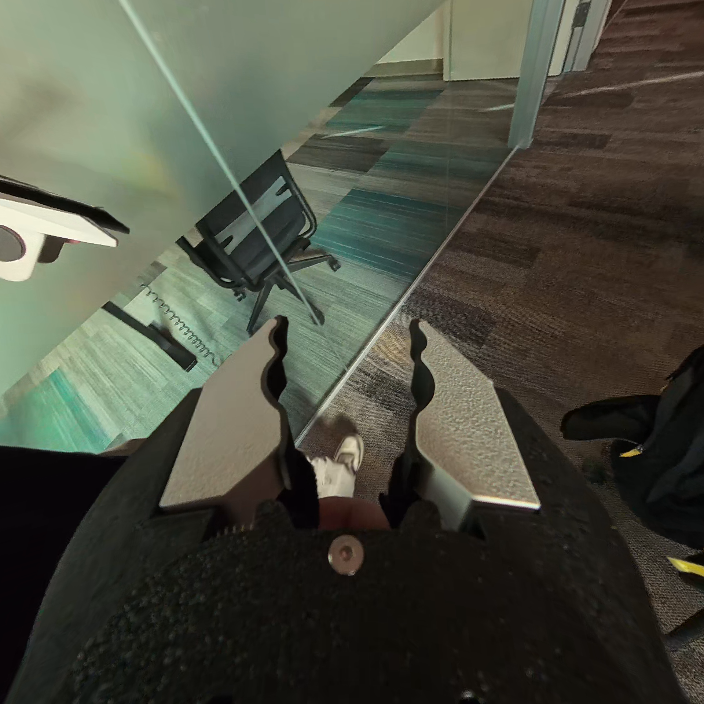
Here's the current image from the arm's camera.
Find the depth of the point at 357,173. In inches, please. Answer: 88.7 inches
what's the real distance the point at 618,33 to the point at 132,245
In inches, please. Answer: 148.8 inches
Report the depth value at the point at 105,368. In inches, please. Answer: 73.6 inches
